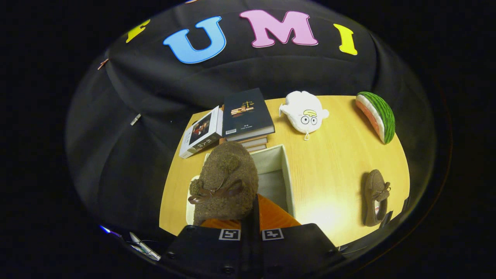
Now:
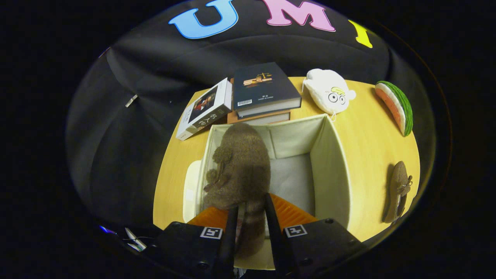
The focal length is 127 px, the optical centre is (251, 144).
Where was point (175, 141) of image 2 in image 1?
[178, 159]
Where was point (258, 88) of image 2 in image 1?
[242, 118]
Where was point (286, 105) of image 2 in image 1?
[263, 131]
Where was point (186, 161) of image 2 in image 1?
[188, 176]
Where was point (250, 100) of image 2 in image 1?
[235, 130]
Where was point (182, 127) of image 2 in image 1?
[183, 147]
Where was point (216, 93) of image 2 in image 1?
[210, 120]
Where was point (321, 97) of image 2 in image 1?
[294, 120]
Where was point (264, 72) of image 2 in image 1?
[248, 100]
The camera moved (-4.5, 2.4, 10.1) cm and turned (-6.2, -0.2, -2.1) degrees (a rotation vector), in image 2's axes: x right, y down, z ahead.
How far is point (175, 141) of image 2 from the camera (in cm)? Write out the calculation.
In image 1: (178, 159)
Lens distortion: too large to triangulate
Depth by eye ≈ 47.2 cm
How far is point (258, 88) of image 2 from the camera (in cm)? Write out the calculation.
In image 1: (242, 118)
Lens distortion: too large to triangulate
Depth by eye ≈ 31.6 cm
